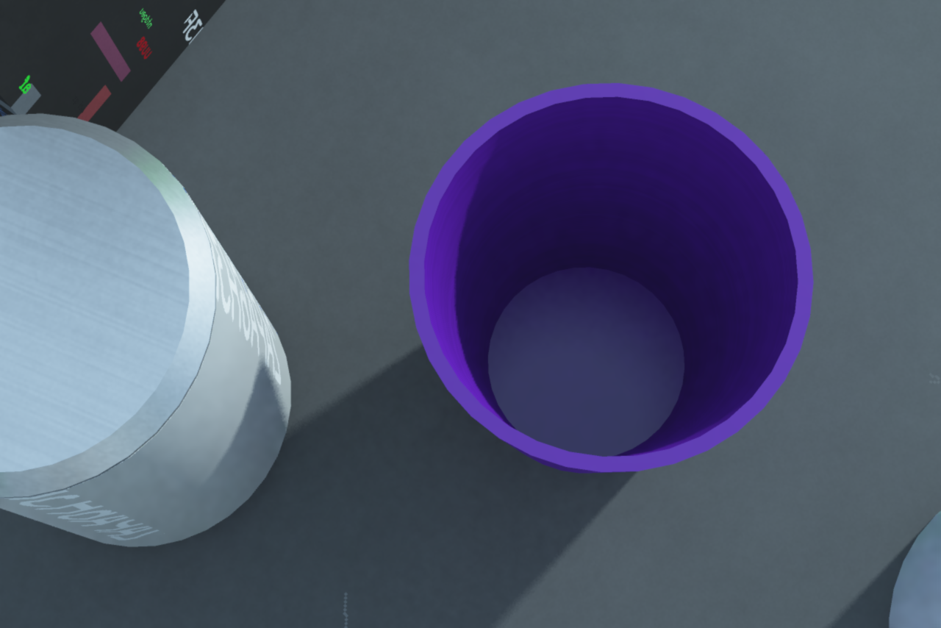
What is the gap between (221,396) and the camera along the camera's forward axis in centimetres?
29.4

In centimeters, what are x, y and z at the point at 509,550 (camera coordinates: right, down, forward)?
(1.0, 5.9, 36.7)

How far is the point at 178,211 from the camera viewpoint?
0.276 meters

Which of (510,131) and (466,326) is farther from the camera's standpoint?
(466,326)

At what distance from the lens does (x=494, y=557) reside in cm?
36.7

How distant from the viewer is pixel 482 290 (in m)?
0.352

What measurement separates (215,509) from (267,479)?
25 mm

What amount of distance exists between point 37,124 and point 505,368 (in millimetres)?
140

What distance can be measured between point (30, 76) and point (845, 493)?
221 millimetres

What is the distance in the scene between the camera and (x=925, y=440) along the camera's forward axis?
372 millimetres

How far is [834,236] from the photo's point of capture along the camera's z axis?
38.5cm

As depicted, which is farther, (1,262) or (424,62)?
(424,62)

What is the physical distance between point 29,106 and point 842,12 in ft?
0.703

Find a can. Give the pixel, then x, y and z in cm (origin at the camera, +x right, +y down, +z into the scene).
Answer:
(124, 345), at (-6.3, 0.6, 26.9)

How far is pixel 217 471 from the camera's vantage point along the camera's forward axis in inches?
12.76

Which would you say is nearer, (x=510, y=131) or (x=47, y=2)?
(x=510, y=131)

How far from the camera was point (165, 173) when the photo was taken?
280 mm

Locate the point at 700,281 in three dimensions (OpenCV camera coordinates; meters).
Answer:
(0.055, -0.008, 0.349)
